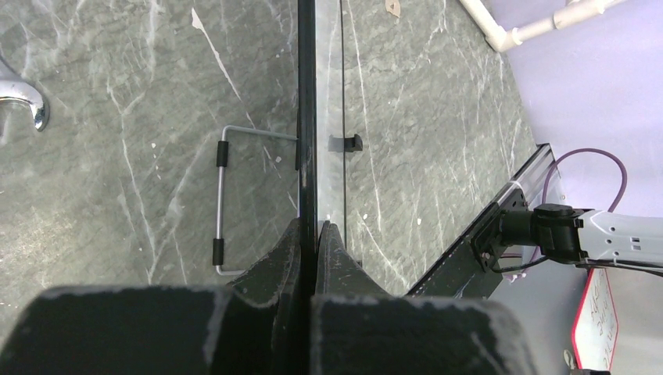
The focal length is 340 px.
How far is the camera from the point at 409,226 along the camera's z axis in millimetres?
498

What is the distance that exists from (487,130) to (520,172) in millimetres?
141

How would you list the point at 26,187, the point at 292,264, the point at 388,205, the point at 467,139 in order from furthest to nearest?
the point at 467,139, the point at 388,205, the point at 26,187, the point at 292,264

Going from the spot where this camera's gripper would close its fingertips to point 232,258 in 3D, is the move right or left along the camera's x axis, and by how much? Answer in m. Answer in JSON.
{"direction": "left", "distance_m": 0.095}

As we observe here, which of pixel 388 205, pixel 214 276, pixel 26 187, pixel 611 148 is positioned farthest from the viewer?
pixel 611 148

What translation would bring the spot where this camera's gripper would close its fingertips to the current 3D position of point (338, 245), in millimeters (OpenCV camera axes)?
(9, 1, -38)

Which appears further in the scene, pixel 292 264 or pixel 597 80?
pixel 597 80

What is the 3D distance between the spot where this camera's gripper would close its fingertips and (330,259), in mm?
53

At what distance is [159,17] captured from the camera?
32.2 cm

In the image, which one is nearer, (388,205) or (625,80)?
(388,205)

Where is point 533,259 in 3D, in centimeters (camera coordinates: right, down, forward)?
(41.6, 14.4, 68.6)

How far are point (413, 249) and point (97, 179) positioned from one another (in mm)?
400

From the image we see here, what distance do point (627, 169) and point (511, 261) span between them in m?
0.325

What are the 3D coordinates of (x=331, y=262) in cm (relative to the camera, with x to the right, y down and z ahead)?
(0.0, 2.0, 9.5)

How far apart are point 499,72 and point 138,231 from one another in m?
0.699

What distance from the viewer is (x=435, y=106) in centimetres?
55.3

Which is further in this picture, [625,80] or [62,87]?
[625,80]

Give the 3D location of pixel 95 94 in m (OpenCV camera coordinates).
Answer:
(-0.203, -0.082, 0.289)

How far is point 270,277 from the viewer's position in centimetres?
8.4

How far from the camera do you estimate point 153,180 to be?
31.0 cm

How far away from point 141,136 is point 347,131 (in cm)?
23.9

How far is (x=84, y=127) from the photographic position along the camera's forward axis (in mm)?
282

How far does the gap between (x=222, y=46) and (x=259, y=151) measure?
0.117 metres

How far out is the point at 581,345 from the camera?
0.746m

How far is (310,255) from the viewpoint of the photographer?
0.104 metres

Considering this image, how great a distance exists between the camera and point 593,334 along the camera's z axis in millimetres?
815

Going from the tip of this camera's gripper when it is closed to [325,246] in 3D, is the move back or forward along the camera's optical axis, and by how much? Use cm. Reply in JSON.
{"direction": "back", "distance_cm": 4.1}
